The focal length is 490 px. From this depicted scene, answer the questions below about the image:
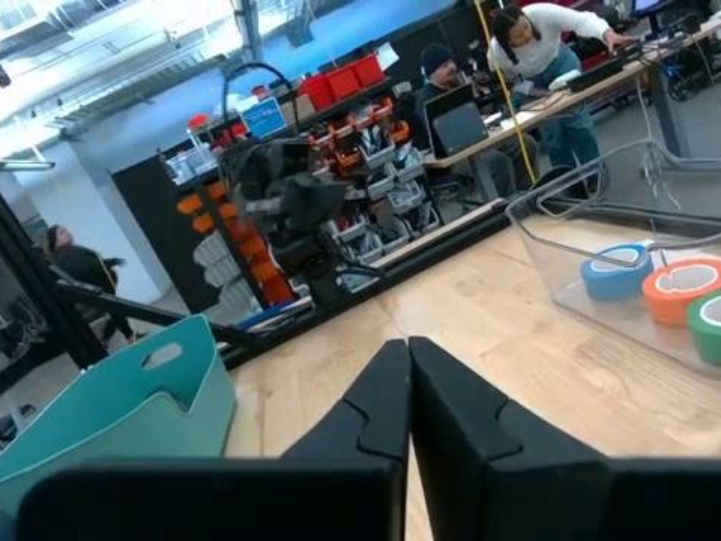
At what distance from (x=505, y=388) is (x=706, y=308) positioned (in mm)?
159

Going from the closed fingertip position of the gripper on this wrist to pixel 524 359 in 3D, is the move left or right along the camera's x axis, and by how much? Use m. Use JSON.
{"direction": "right", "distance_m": 0.139}

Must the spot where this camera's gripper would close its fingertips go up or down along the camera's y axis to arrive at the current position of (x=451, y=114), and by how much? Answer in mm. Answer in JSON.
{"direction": "up", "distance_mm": 753}

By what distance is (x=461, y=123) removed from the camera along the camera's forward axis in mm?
2326

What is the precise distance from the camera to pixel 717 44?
3.411 m

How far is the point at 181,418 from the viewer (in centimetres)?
43.2

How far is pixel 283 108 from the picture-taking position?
2.321 metres

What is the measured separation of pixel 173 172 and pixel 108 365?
246.8cm

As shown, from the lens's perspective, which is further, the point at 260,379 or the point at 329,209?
the point at 260,379

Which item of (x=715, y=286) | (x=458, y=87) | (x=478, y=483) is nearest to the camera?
(x=478, y=483)

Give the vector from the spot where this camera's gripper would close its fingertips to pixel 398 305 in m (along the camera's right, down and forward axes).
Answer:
(0.044, 0.031, 0.585)

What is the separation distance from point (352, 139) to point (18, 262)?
186.1 cm

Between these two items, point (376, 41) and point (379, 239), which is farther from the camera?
point (376, 41)

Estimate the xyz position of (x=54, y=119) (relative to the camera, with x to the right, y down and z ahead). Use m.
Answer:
(-2.983, -1.473, 4.705)

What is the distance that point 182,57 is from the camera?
467.0cm

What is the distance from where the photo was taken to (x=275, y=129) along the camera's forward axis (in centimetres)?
230.6

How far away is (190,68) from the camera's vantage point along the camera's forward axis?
15.683 feet

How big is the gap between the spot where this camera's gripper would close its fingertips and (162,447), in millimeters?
369

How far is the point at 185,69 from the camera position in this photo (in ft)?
15.629

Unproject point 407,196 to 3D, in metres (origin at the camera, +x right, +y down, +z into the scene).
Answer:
(0.232, -0.364, 2.396)

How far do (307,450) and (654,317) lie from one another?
424 millimetres

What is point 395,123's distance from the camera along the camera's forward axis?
2.397 metres

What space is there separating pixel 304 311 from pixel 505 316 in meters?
0.384

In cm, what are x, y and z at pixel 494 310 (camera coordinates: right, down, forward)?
(15.2, 4.5, 55.1)

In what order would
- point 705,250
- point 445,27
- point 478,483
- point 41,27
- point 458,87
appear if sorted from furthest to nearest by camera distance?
point 445,27 → point 41,27 → point 458,87 → point 705,250 → point 478,483

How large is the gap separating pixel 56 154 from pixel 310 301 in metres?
5.103

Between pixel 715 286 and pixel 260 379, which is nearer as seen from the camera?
pixel 715 286
